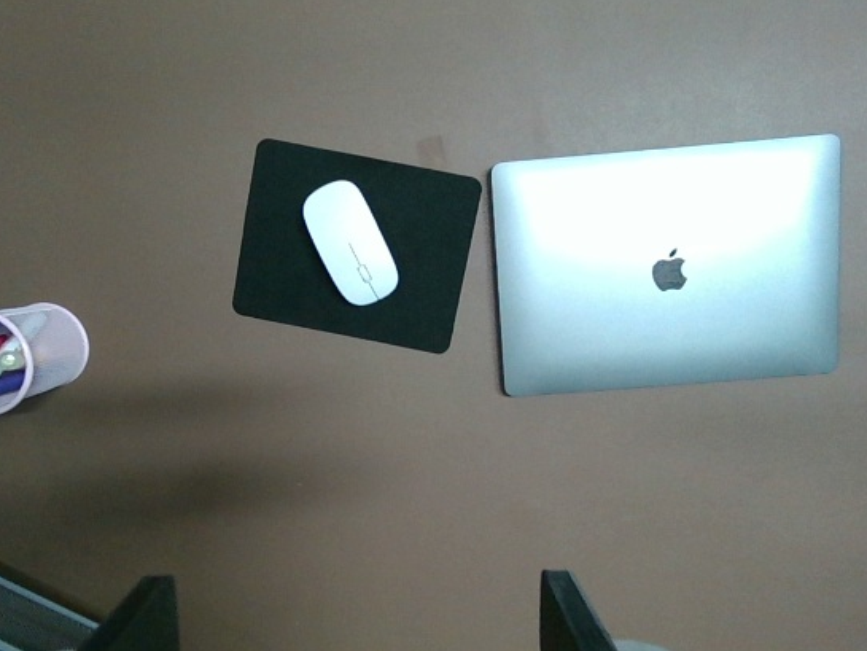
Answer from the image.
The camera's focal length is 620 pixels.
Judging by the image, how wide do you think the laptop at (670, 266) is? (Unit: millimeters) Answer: 207 mm
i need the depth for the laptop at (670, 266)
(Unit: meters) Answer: 0.547 m
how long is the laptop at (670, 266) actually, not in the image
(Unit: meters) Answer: 0.301 m
